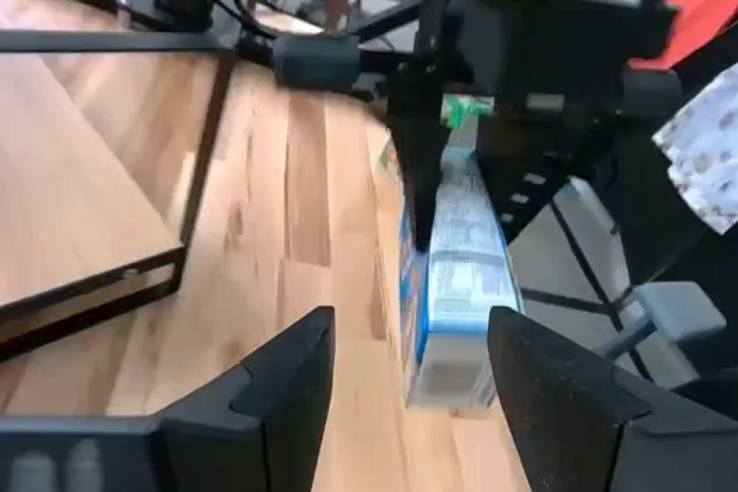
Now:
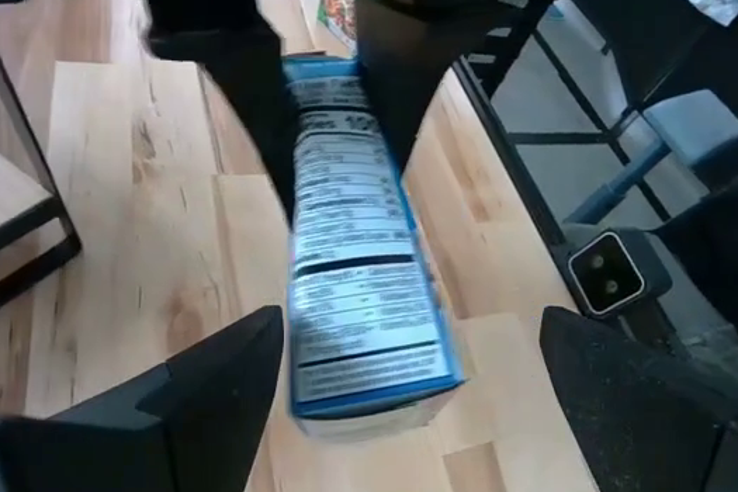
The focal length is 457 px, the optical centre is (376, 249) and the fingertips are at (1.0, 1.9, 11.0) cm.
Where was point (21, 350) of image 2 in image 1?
[121, 350]
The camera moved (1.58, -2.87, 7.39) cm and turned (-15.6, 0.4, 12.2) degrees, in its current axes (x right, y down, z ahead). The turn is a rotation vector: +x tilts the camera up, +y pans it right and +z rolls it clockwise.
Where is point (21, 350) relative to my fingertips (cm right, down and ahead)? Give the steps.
Same point in image 1: (121, 350)
Lens distortion: small
Without the rotation = (121, 350) rotated by (15.6, -0.4, -12.2) degrees = (140, 275)
Parallax in x = 140 − 21 = 119 px
Pixels from centre = 140 − 376 = -236 px
Depth = (focal length × move right − pixels from centre × move ahead) / parallax = (457 × 1.58 − (-236) × 7.39) / 119 = (722.06 − (-1744.04)) / 119 = 2466.1 / 119 = 20.7 cm
Right of the camera ≈ -16.3 cm
Down from the camera ≈ 4.7 cm
From the fingertips = (right, down, depth) − fingertips = (-16.3, 4.7, 20.7) − (1.0, 1.9, 11.0) = (-17.3, 2.8, 9.7) cm
Is that point where the fingertips would close? no
